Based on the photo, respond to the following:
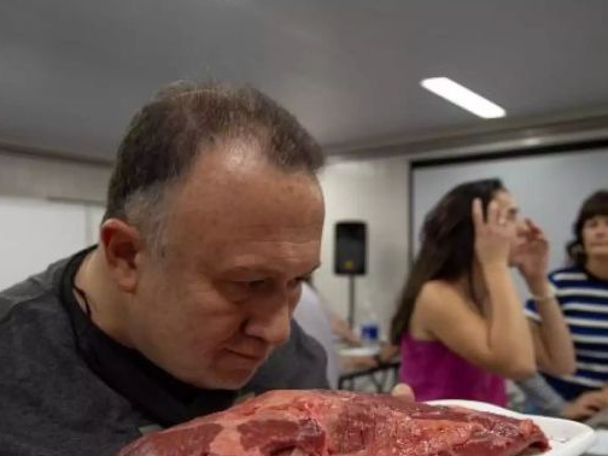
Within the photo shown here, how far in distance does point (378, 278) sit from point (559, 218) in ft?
7.69

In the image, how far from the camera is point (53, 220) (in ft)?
19.0

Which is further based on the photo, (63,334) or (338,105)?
(338,105)

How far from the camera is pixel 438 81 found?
13.7 feet

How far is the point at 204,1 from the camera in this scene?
9.83 feet

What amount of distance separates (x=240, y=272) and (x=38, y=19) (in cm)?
321

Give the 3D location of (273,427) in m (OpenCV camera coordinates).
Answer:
(-0.03, 0.21, 0.60)

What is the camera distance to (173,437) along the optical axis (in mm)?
580

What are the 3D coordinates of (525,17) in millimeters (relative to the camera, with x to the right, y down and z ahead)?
(1256, -1196, 2959)

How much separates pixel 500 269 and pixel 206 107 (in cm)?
113

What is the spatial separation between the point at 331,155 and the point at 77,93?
3155 mm

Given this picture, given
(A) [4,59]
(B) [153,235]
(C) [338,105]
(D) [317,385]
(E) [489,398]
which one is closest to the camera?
(B) [153,235]

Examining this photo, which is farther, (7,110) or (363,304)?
(363,304)

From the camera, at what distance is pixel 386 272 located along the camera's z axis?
6.72 metres

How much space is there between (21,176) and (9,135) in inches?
28.1

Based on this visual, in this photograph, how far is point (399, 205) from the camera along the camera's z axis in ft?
21.5

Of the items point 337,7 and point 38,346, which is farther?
point 337,7

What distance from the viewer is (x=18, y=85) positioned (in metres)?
4.57

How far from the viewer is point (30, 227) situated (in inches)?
221

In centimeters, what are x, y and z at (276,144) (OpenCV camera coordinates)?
(-3, -11, 75)

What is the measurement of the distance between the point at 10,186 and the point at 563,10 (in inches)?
249

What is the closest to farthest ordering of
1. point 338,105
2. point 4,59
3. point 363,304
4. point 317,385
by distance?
point 317,385, point 4,59, point 338,105, point 363,304

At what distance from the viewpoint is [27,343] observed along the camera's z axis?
2.86ft
